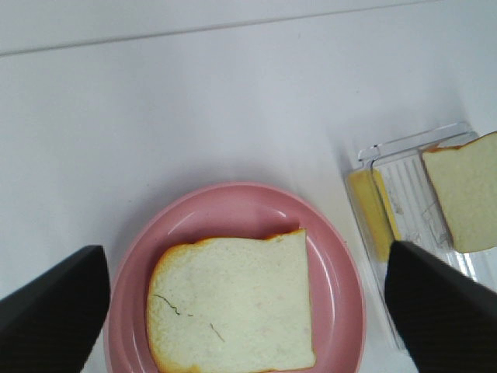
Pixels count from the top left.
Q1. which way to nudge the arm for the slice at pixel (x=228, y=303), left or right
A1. That's left.

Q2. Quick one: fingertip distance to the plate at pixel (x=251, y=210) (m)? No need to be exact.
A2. About 0.21 metres.

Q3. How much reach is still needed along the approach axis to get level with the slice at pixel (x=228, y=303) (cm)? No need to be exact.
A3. It's 14 centimetres.

